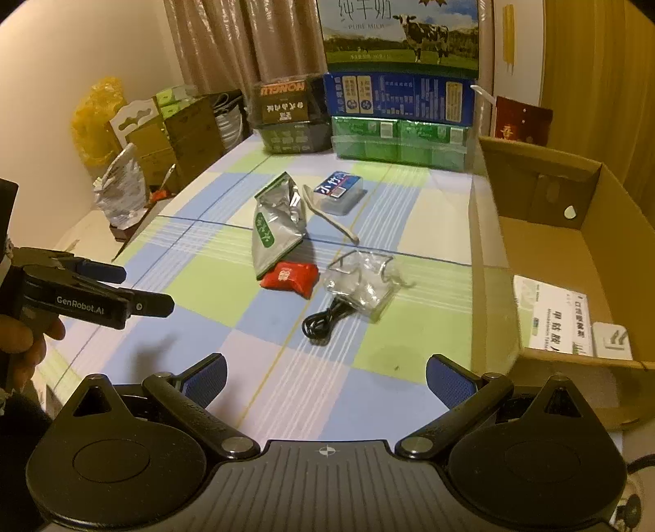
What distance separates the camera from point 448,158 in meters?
0.496

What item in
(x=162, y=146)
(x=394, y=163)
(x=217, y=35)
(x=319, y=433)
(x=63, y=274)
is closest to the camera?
(x=63, y=274)

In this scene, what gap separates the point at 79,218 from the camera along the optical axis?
129.3 centimetres

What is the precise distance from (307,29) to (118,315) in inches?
64.45

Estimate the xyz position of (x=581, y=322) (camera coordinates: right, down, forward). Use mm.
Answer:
(265, 40, 233)

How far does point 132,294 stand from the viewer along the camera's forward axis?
18.4 centimetres

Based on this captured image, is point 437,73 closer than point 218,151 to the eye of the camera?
Yes

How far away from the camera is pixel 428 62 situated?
0.381 m

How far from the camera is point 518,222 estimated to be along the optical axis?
0.394 meters

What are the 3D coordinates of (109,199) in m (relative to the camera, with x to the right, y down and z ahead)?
(-0.880, -0.342, 0.992)

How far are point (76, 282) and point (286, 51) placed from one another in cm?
165.5

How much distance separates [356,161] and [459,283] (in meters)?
0.353

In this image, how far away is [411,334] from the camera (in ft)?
0.996

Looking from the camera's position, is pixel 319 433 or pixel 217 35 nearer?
pixel 319 433

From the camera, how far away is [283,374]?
0.954 feet

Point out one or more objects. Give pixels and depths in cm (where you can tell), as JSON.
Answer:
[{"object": "dark food container", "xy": [287, 122], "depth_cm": 56.8}, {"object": "blue-labelled plastic box", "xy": [339, 192], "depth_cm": 44.9}, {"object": "pale spoon", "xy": [331, 219], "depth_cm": 44.3}, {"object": "black cable", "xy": [318, 326]}, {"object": "open cardboard box", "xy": [488, 253]}, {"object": "white leaflet box", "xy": [552, 315], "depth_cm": 22.3}]

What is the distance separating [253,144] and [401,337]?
65.0 centimetres

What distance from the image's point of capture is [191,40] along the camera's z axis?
132.1 centimetres
